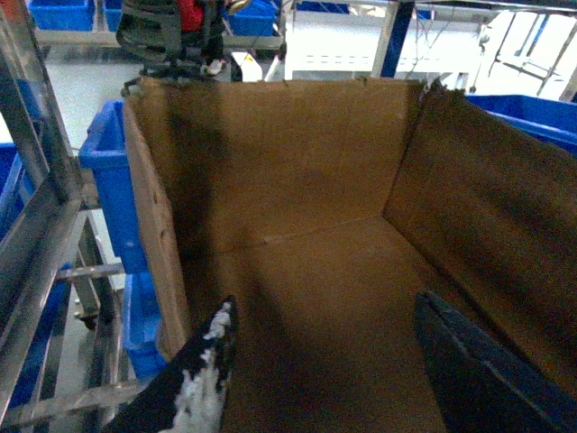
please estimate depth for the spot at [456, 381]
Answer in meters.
Approx. 0.080 m
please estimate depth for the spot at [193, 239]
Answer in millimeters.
Approx. 404 mm
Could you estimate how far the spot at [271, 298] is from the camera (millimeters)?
Approx. 389 mm
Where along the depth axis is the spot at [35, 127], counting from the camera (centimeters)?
Approx. 62.5 cm
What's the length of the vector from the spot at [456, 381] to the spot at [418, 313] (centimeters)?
Approx. 2.2 cm
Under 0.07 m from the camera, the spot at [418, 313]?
No
